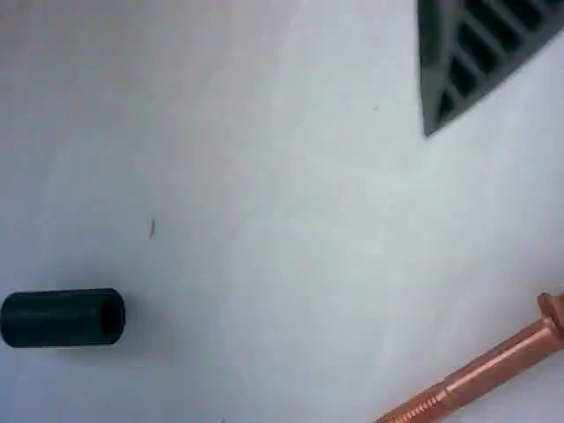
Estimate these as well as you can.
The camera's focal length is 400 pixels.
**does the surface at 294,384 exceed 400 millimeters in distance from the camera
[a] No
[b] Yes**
a

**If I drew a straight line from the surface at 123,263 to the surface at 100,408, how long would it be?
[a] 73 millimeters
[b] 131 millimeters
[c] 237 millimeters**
a

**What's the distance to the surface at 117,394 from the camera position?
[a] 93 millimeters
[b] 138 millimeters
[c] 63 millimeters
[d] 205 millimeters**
d

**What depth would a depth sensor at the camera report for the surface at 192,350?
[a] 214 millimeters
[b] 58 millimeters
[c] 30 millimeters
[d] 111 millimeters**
a

